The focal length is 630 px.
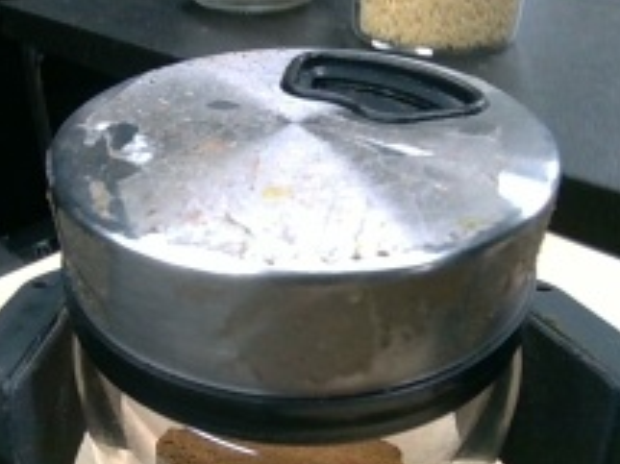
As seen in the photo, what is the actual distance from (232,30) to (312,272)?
225 millimetres

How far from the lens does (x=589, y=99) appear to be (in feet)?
0.628

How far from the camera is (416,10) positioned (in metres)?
0.218

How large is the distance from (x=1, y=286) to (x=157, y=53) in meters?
0.303

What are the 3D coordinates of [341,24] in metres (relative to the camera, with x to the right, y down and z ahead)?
(0.012, -0.083, 0.261)

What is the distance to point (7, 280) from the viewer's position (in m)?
0.452

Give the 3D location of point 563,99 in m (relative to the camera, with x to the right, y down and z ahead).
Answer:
(0.071, -0.037, 0.191)

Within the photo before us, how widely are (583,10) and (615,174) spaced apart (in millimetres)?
163

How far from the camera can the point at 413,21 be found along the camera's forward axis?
221 millimetres

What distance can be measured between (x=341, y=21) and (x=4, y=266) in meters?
1.338

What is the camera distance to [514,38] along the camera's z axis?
246 mm

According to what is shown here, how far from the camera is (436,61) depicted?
0.223 metres

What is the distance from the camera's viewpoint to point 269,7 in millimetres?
273

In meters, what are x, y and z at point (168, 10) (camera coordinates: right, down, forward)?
(-0.065, -0.100, 0.283)

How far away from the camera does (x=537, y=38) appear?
0.246 m

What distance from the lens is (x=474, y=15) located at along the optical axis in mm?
219
